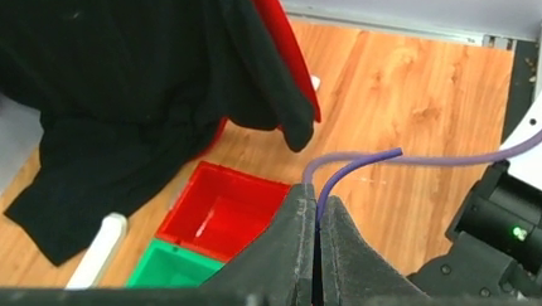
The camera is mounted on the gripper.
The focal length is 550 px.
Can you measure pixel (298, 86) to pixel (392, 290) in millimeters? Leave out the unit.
533
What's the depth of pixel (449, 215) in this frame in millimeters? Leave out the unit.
710
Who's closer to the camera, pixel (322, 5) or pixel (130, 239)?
pixel (130, 239)
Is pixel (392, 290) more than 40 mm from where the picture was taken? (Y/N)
Y
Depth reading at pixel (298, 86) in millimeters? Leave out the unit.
603
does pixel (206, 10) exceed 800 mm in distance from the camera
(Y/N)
N
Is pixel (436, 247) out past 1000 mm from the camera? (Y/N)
N
